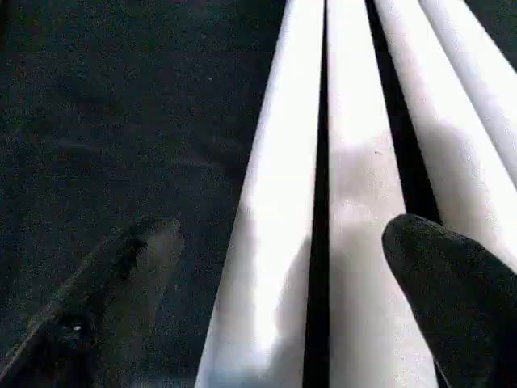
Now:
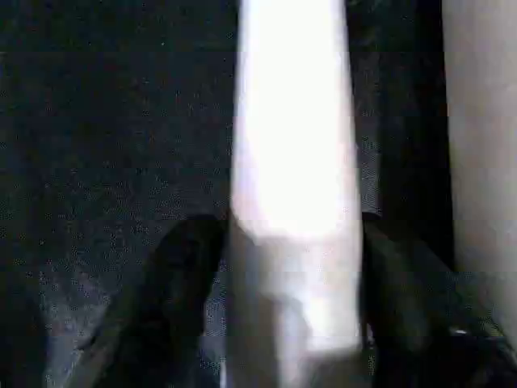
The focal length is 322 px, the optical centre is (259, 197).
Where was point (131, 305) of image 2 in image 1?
on the gripper
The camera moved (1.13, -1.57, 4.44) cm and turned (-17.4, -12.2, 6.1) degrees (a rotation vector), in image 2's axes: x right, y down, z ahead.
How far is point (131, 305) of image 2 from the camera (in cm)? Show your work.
Same point in image 1: it moves with the camera, so can't triangulate
Estimated depth ≈ 6.7 cm
